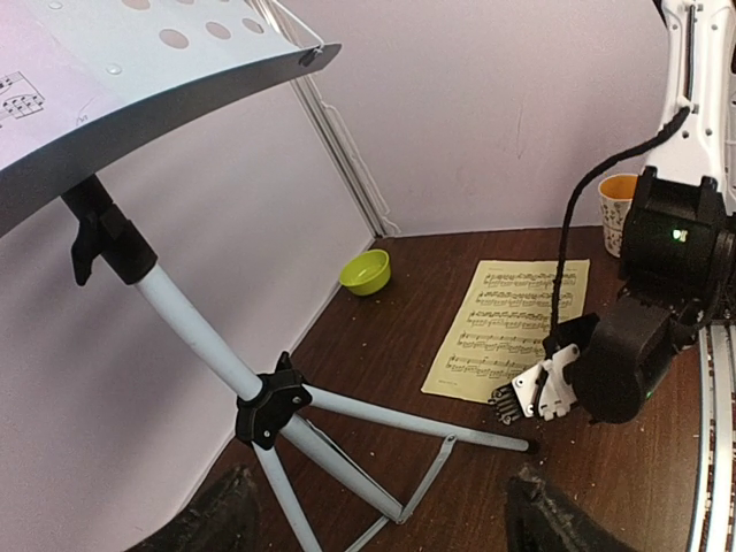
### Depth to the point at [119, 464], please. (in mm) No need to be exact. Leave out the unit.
492

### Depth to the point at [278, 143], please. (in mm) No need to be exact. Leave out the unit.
776

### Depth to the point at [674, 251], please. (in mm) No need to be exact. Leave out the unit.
204

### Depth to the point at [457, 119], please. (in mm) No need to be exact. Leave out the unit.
718

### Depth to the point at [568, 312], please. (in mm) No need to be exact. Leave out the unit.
541

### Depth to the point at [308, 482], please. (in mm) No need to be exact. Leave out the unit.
509

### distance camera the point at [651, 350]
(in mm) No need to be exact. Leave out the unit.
197

